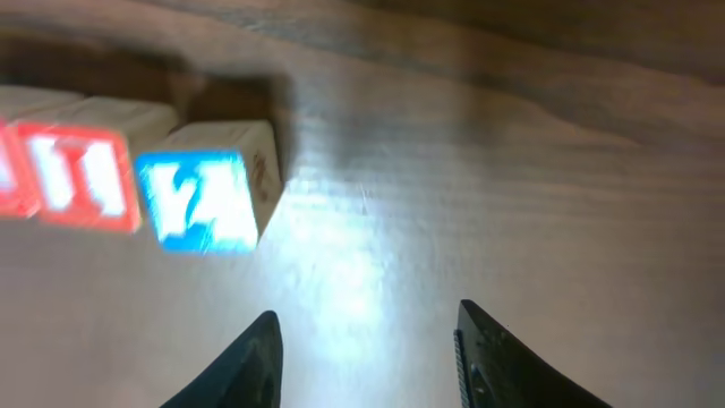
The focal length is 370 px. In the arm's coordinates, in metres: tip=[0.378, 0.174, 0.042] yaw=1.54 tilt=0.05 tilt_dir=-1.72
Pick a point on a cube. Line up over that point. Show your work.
Cube: pixel (79, 136)
Where the gripper would land: (366, 241)
Offset right in the image ~ -0.072 m
Offset up in the image ~ 0.047 m
Image right, in the arm's axes = (cos(yaw), sin(yaw)) = (cos(1.54), sin(1.54)) = (0.031, 1.000)
Image up, in the arm's axes = (-sin(yaw), cos(yaw)) = (-1.000, 0.031)
Move = offset right * image right + offset up * image up = -0.072 * (0.031, 1.000) + 0.047 * (-1.000, 0.031) = (-0.049, -0.071) m
New position = tip + move = (0.378, 0.174) + (-0.049, -0.071) = (0.329, 0.103) m
Length of the move = sqrt((-0.049)**2 + (-0.071)**2) = 0.086 m
Lined up already (within 0.02 m)? 0.086 >= 0.02, so no
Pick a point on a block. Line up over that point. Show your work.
Block: pixel (207, 173)
Where the gripper would land: (366, 241)
Offset right in the image ~ -0.040 m
Offset up in the image ~ 0.038 m
Image right, in the arm's axes = (cos(yaw), sin(yaw)) = (cos(1.54), sin(1.54)) = (0.031, 1.000)
Image up, in the arm's axes = (-sin(yaw), cos(yaw)) = (-1.000, 0.031)
Move = offset right * image right + offset up * image up = -0.040 * (0.031, 1.000) + 0.038 * (-1.000, 0.031) = (-0.039, -0.039) m
New position = tip + move = (0.378, 0.174) + (-0.039, -0.039) = (0.339, 0.135) m
Length of the move = sqrt((-0.039)**2 + (-0.039)**2) = 0.055 m
Lined up already (within 0.02 m)? 0.055 >= 0.02, so no
